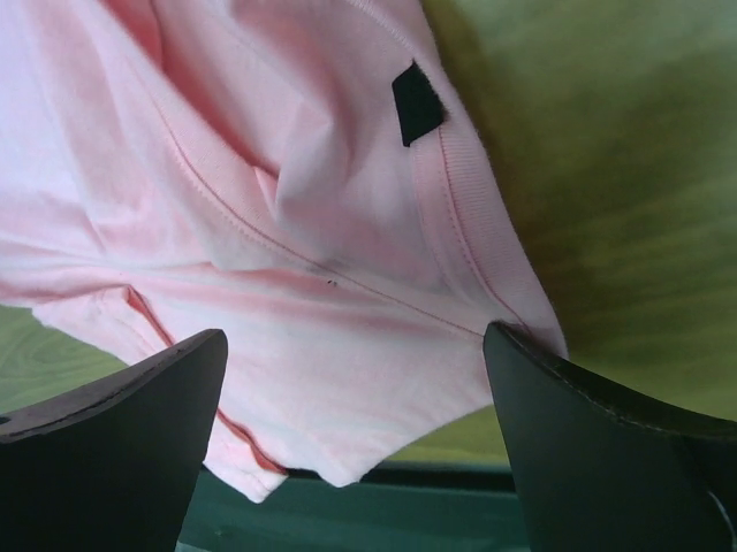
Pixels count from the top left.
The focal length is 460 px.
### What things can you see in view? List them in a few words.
Garment, small tag, wooden-looking surface, two gripper fingers

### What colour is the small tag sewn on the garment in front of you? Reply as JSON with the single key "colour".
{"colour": "black"}

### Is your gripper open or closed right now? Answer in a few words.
It's open.

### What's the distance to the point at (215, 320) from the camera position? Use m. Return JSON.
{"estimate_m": 0.201}

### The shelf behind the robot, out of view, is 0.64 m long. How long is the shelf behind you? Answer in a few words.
0.64 m

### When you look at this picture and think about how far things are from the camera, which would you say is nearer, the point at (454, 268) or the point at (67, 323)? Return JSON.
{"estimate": "point at (454, 268)"}

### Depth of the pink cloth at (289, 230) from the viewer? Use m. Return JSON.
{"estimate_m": 0.154}

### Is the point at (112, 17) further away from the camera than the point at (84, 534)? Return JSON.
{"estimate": true}

